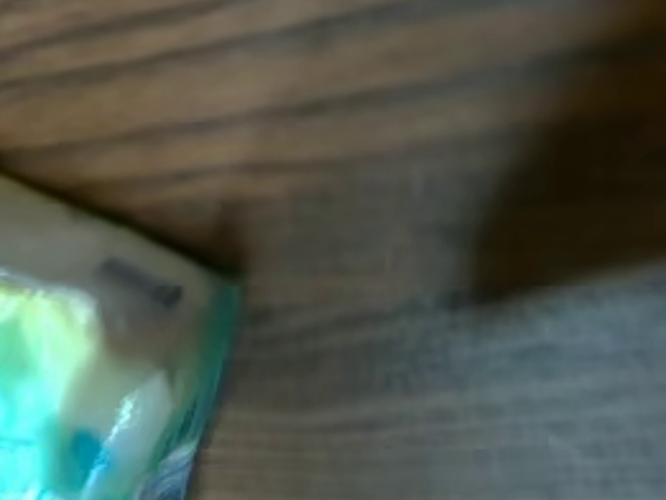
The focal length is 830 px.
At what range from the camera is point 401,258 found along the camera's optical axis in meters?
0.112

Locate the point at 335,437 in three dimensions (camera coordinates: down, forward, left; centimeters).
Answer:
(2.9, 13.1, 0.0)

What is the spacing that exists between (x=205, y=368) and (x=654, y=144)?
2.40 inches

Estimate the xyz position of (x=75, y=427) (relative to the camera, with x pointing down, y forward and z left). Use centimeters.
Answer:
(2.3, 10.3, 3.3)

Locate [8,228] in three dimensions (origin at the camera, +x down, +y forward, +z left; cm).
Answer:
(-0.3, 11.0, 4.5)

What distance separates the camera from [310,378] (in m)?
0.127

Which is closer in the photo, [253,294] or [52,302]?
[52,302]

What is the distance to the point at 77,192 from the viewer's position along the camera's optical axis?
0.398ft

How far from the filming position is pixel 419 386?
12.1 centimetres

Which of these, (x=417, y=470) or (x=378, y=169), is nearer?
(x=378, y=169)

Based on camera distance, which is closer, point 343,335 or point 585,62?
point 585,62

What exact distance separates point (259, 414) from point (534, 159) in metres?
0.061

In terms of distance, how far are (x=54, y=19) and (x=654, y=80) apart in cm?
7.4

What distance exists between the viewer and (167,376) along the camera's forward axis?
102mm

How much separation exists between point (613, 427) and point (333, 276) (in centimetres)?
4.2

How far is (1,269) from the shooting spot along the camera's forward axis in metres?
0.102

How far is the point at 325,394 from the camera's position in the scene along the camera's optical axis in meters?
0.127

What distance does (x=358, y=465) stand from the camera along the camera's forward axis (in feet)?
0.436

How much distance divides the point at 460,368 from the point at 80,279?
2.09 inches

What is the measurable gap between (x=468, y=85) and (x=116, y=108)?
4.8 centimetres

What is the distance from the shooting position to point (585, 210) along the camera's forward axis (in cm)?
10.2
